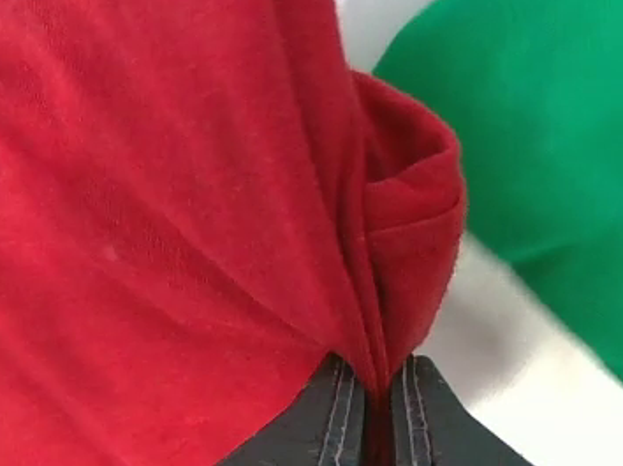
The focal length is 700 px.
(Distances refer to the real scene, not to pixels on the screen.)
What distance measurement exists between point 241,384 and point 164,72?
0.221ft

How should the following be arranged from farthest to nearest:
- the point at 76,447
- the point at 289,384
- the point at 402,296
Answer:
1. the point at 76,447
2. the point at 289,384
3. the point at 402,296

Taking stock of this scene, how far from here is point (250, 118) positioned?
130 millimetres

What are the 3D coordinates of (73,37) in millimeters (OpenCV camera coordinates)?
(-45, -37, 139)

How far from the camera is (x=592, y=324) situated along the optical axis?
198 millimetres

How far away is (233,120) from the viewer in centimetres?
13.1

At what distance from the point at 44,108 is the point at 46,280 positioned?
40mm

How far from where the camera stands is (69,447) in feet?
0.60

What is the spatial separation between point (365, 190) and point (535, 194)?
0.253 feet

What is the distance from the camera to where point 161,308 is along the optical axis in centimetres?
15.5

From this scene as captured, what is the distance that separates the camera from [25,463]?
0.19 m

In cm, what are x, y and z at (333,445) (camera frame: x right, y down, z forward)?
(0.3, 2.8, 9.0)

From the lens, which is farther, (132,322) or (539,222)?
(539,222)

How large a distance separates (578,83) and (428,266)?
80 mm

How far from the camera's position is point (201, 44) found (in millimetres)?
130

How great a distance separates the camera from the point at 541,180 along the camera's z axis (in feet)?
0.60

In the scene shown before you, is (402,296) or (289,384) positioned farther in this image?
(289,384)

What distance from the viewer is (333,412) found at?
0.339 ft

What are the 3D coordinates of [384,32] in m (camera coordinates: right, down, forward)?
(0.021, -0.055, 0.193)

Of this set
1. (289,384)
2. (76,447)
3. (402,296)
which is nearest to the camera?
(402,296)

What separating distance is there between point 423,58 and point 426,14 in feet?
0.04

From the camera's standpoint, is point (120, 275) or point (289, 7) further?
point (120, 275)
